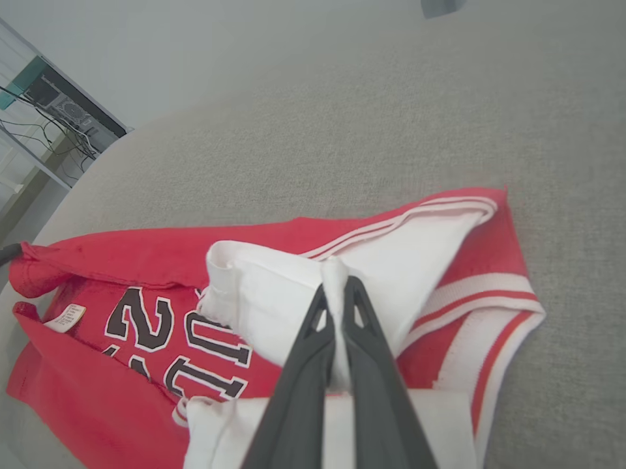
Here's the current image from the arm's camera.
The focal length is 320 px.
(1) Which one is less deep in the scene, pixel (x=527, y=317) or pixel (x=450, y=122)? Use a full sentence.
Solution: Pixel (x=527, y=317) and pixel (x=450, y=122) differ in depth, and the closer of them is pixel (x=527, y=317).
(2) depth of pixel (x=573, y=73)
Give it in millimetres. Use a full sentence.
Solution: In camera coordinates, pixel (x=573, y=73) has a depth of 175 mm.
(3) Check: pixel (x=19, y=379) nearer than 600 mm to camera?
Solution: yes
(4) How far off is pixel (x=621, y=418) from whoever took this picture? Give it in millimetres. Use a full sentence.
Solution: The estimated depth of pixel (x=621, y=418) from the camera is 91 mm.
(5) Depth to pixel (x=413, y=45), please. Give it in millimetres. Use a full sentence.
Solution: Pixel (x=413, y=45) is at a depth of 278 mm.
